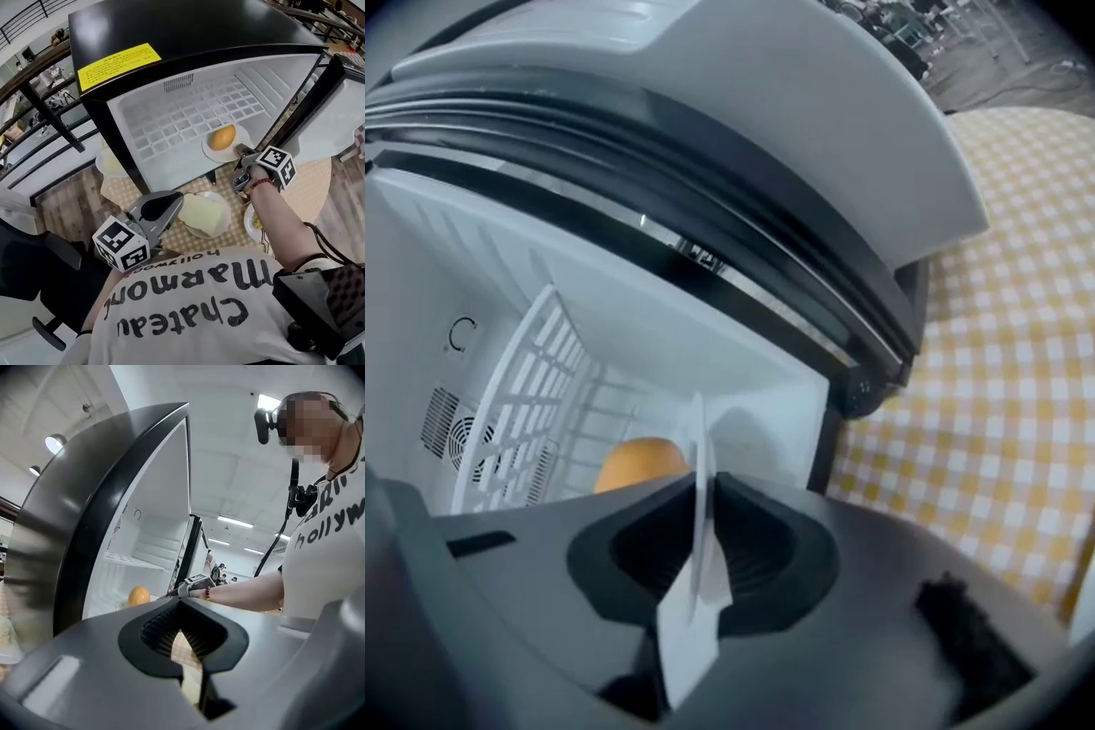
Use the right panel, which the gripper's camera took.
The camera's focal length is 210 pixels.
(1) Give me the direct distance from the surface at [909, 350] to the surface at [761, 462]. Measure in metres.
Solution: 0.117 m.
(2) Compute the norm of the vector from the surface at [820, 383] to the surface at [546, 267]. Measure in metres.
Solution: 0.167 m.
(3) Now determine: the surface at [909, 350] or the surface at [546, 267], which is farther from the camera?
Solution: The surface at [909, 350].
